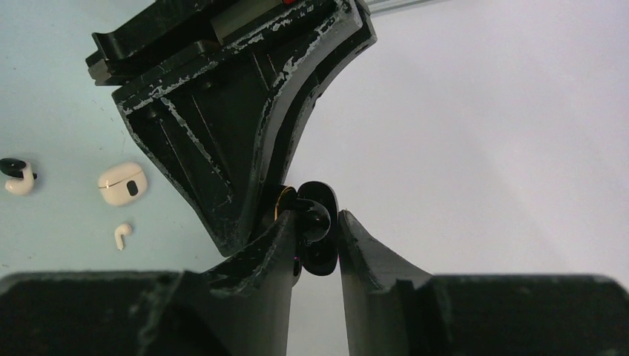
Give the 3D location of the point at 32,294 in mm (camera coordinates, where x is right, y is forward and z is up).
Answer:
(-30, 33, -12)

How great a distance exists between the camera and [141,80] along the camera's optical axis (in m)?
0.119

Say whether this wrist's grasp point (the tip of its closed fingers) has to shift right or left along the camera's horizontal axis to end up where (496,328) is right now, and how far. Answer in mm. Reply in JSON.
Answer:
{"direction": "right", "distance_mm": 18}

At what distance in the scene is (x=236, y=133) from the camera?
0.126 m

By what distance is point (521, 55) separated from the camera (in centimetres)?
61.0

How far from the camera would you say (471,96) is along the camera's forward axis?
0.631 meters

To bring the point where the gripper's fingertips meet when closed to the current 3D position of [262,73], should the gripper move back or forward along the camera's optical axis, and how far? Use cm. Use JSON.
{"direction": "back", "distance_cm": 3.6}

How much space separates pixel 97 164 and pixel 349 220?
0.361m

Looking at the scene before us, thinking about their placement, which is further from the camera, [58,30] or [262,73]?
[58,30]

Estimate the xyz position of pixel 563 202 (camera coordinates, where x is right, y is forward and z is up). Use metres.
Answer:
(0.428, 0.549, -0.041)

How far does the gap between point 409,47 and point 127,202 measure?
61.7 centimetres

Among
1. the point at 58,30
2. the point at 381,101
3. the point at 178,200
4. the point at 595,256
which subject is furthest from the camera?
the point at 381,101

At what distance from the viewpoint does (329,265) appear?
0.486ft

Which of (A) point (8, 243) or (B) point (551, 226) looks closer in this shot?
(A) point (8, 243)

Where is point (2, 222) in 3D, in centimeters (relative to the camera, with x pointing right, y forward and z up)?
(-28.7, 28.9, -3.9)

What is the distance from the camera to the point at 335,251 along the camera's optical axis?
14.7 centimetres

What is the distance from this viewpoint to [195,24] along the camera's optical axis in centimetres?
10.9

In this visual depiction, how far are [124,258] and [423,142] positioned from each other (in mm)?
552

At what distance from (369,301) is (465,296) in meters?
0.033

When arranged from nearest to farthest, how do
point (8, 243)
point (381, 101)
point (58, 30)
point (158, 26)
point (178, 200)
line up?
point (158, 26) < point (8, 243) < point (58, 30) < point (178, 200) < point (381, 101)

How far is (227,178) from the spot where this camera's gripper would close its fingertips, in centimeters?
4.4

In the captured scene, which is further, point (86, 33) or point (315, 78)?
point (86, 33)

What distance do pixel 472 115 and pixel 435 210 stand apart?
0.200 meters

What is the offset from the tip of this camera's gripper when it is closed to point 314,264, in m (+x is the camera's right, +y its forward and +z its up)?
(-0.001, 0.000, -0.023)

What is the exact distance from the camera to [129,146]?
0.403 m

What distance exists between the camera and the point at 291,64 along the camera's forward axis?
10.6 centimetres

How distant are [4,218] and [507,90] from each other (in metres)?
0.756
